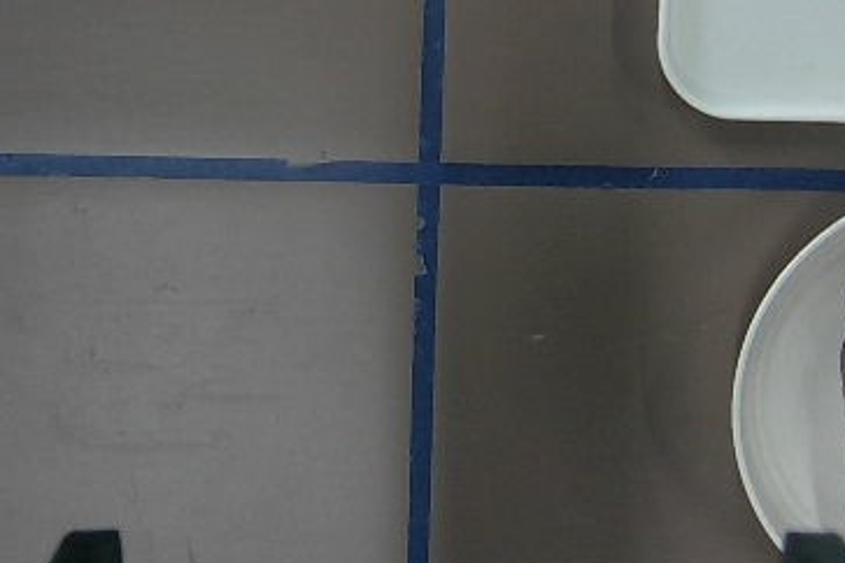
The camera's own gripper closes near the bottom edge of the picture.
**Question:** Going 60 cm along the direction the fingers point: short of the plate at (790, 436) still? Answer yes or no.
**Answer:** No.

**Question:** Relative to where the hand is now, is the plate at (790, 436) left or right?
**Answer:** Looks like right.

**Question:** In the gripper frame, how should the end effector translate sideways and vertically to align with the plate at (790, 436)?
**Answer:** Move 17.8 cm to the right and 9.7 cm down.

